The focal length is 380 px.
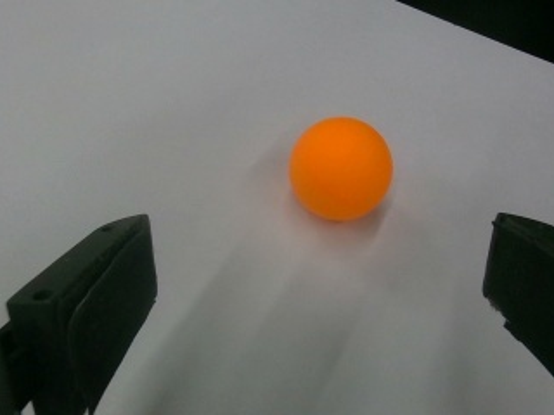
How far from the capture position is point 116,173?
15.8cm

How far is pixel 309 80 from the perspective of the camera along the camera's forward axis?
0.209 metres

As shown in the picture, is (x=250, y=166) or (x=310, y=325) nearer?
(x=310, y=325)

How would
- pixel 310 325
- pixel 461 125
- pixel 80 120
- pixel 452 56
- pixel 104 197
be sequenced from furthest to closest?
pixel 452 56, pixel 461 125, pixel 80 120, pixel 104 197, pixel 310 325

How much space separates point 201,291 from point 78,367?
0.071 metres

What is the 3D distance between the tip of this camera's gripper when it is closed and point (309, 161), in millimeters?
33

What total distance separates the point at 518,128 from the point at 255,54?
0.153 m

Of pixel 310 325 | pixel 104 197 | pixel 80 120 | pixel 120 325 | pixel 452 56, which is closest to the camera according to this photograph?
pixel 120 325

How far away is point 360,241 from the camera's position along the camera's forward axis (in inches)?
5.95

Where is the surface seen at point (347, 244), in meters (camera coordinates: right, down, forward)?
(0.028, 0.015, 0.150)

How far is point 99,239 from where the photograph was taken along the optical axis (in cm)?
7.5

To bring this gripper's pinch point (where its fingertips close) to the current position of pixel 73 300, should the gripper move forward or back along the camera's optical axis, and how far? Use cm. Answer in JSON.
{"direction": "back", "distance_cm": 5.4}

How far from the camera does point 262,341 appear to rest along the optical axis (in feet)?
0.409

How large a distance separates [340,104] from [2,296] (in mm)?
168

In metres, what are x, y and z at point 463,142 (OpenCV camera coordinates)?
(0.096, -0.034, 0.192)

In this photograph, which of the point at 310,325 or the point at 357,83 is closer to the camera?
the point at 310,325

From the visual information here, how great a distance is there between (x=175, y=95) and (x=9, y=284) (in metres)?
0.111

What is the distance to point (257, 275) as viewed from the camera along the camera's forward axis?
13.8cm

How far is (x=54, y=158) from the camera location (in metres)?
0.159

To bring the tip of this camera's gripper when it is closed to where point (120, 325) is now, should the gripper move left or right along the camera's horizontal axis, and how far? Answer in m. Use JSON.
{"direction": "left", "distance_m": 0.042}

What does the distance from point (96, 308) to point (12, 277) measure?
86 millimetres

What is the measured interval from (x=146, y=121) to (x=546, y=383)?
0.624 feet

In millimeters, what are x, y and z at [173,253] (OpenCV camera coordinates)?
(-38, 17, 140)

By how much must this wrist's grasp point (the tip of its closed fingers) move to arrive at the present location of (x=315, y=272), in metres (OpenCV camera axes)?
(0.004, 0.017, 0.028)

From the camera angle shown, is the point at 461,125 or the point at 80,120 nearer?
the point at 80,120

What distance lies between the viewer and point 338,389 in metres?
0.118

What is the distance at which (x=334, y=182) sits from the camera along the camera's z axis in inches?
5.29
